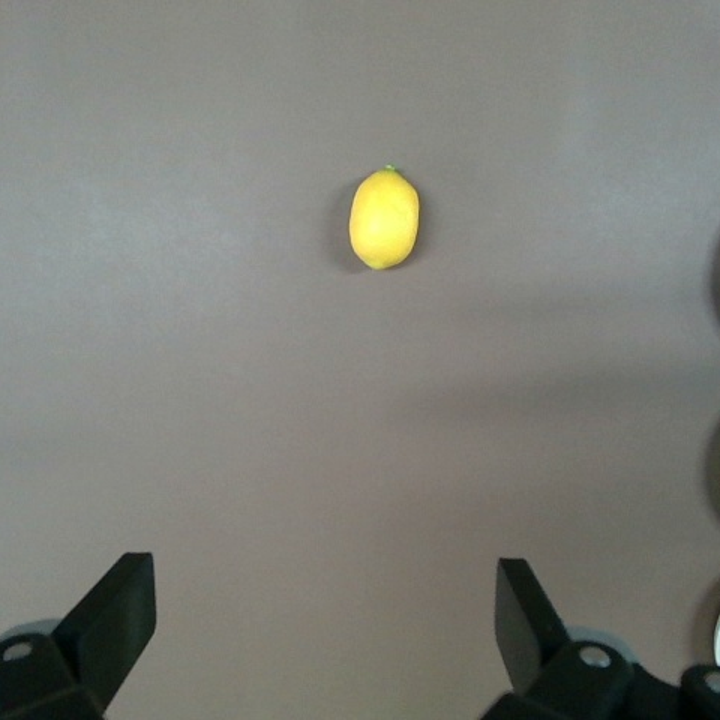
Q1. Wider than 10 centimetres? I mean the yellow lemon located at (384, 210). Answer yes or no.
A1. no

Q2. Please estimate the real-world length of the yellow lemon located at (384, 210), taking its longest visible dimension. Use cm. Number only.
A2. 8.8

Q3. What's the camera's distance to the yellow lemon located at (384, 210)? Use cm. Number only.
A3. 50.2

